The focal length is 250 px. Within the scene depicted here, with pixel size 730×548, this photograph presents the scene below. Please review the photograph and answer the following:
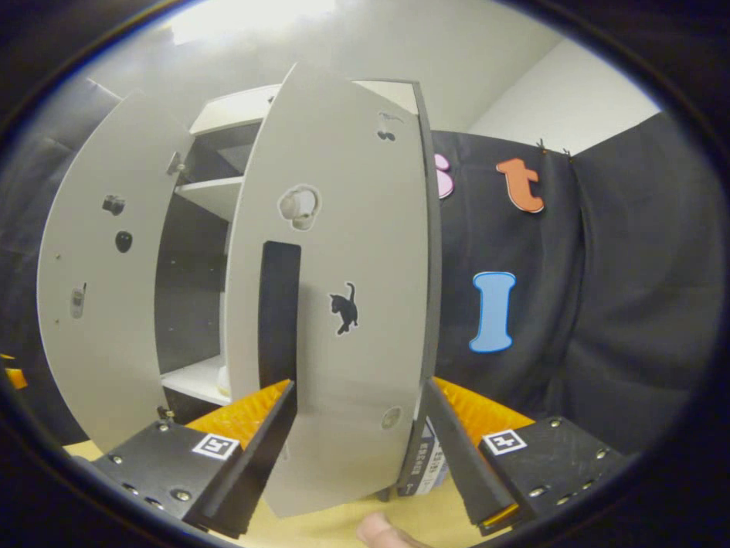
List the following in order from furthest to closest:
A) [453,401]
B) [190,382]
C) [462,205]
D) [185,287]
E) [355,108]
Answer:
[462,205]
[185,287]
[190,382]
[355,108]
[453,401]

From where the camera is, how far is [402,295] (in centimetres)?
30.8

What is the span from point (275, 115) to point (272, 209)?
13.7 cm

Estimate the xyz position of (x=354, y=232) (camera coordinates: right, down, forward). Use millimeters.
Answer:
(-12, -53, 270)

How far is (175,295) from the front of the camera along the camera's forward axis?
0.41 metres

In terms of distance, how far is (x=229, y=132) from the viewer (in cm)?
40.5

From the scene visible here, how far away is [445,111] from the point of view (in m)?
1.66

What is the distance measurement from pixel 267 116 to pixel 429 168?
0.26m

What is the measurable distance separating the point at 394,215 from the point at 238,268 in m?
0.20

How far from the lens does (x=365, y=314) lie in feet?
0.89

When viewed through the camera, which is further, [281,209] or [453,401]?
[281,209]

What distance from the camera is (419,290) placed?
1.071 ft

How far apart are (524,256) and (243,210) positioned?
0.88 m

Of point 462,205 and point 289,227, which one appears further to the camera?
point 462,205

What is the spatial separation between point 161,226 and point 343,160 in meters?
0.37

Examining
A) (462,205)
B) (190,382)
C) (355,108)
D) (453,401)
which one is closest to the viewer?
(453,401)

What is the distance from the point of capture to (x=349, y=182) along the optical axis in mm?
270

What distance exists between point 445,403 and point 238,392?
0.18 meters

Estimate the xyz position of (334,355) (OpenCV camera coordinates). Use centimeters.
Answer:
(-3.2, 9.8, 24.6)

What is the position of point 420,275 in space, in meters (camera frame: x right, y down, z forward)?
(0.076, 0.002, 0.329)

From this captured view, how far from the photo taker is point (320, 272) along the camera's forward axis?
0.24 metres

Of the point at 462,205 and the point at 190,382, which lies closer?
the point at 190,382

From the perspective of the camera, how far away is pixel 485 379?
0.74 meters
